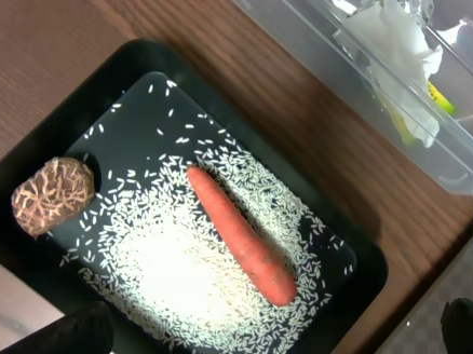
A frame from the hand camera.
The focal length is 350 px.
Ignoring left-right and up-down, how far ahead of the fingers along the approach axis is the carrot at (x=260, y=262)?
6.1 in
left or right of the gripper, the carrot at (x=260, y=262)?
Left
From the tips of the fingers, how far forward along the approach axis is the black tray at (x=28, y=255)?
5.8 in
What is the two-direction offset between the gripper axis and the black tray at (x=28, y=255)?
7.5 in left; 3.4 in down
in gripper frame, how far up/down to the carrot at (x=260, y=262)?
3.8 in down
